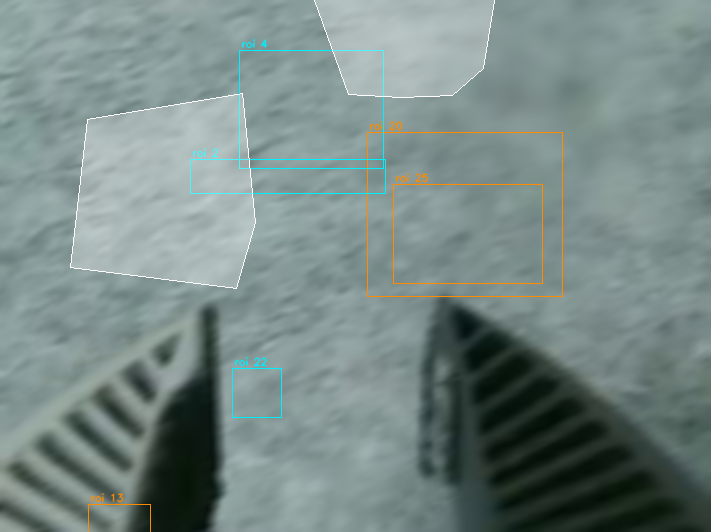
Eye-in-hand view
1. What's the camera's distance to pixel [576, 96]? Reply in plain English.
That's 25.7 cm.
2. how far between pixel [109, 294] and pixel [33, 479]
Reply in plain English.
Best guess: 14.4 cm.
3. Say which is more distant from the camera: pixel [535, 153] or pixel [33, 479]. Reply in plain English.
Pixel [535, 153] is farther.
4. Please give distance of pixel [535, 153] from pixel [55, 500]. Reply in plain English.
16.7 cm or so.
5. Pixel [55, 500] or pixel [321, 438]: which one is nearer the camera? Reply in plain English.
Pixel [55, 500] is nearer.
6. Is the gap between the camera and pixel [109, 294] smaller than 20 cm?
no
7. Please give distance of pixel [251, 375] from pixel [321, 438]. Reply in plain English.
That's roughly 1.9 cm.
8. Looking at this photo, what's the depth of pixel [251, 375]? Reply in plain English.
Roughly 22.8 cm from the viewpoint.
